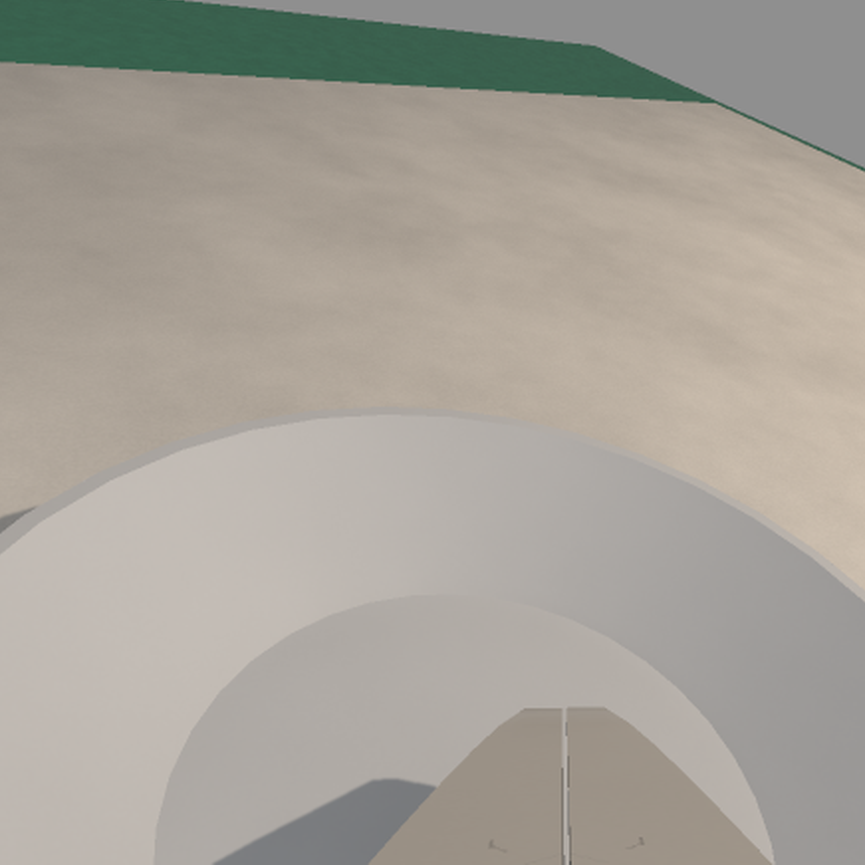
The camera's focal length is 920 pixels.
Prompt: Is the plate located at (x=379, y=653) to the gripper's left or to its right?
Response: left

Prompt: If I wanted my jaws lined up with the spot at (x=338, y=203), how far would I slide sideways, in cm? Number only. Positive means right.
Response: -8.4

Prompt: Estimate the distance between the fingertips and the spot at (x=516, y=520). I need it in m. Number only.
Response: 0.058

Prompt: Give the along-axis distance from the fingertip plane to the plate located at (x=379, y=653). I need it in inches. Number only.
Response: 0.9

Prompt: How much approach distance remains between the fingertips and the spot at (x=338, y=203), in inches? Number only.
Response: 8.1

